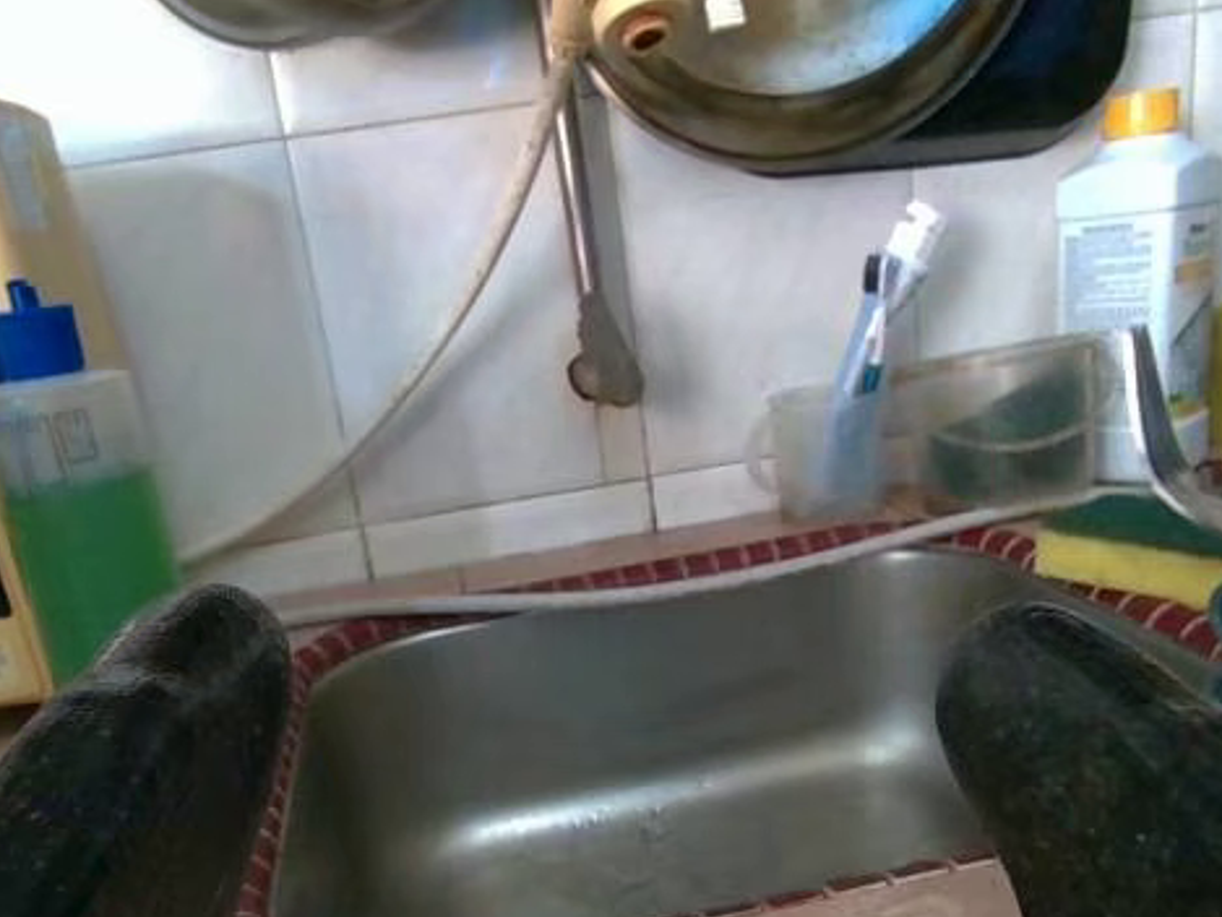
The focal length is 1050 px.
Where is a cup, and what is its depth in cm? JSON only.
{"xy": [829, 449], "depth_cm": 64.6}
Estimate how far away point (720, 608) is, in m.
0.626
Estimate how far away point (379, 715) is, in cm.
58.9
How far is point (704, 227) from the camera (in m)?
0.662
